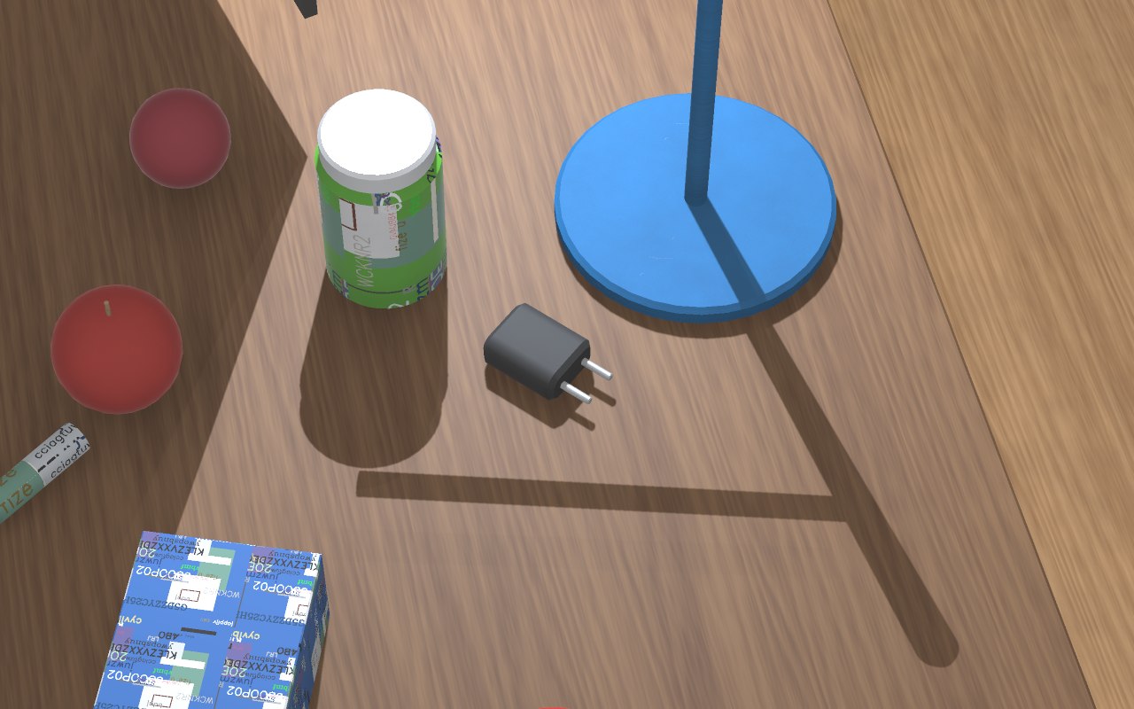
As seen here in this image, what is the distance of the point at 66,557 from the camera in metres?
1.374

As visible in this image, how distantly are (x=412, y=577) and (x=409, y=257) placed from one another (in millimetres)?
177

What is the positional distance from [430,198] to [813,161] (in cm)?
24.0

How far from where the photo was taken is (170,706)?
1.257m

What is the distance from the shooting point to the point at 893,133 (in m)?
2.551

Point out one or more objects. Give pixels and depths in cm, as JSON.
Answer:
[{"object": "battery", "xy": [40, 468], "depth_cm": 138.5}, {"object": "jar", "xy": [381, 198], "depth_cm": 138.5}]

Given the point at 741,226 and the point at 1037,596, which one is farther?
the point at 741,226

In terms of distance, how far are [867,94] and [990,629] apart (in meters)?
1.290

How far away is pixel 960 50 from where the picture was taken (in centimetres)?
261.3

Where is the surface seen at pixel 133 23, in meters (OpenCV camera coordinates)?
(-0.259, -0.198, 1.587)

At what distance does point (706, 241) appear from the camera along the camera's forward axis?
1.478m

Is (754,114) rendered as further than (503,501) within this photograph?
Yes

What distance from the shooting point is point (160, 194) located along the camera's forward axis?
1512mm

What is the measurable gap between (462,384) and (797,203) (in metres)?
0.219

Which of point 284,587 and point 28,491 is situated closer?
point 284,587

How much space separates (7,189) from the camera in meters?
1.514

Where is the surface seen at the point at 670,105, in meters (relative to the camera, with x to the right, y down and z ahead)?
(0.060, -0.143, 1.535)

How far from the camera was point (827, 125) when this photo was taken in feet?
5.070
